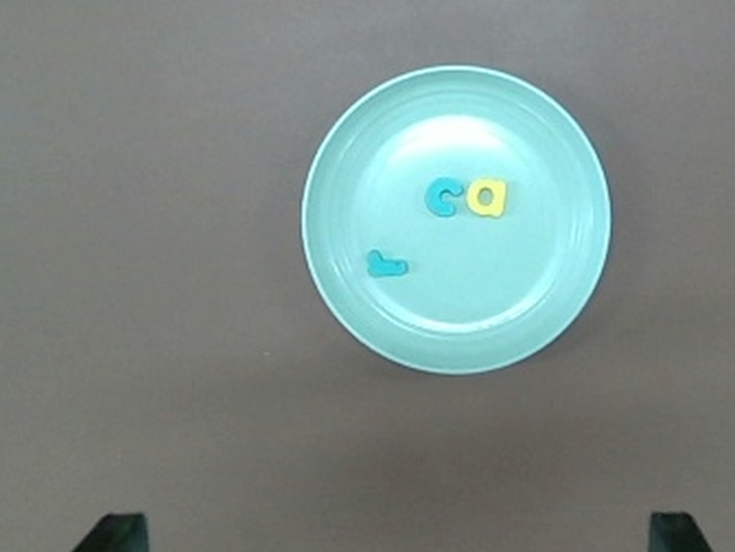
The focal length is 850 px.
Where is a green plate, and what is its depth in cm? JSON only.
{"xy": [456, 200], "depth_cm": 56.3}
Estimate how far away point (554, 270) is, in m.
0.562
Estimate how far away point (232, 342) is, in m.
0.574
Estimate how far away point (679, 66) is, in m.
0.563
